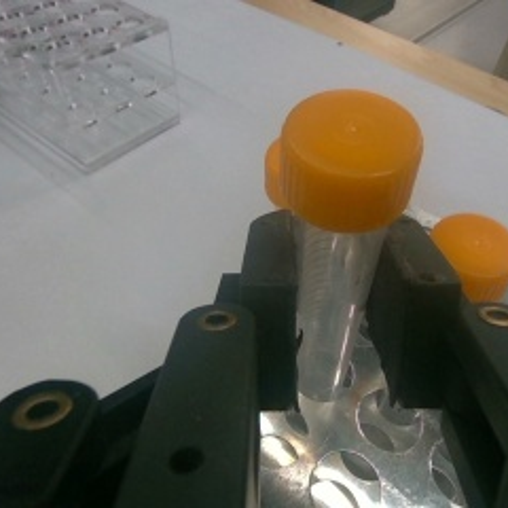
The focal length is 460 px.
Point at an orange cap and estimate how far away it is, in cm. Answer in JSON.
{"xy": [477, 244], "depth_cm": 10.2}
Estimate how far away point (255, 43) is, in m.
0.420
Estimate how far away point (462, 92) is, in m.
0.443
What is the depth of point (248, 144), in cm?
32.5
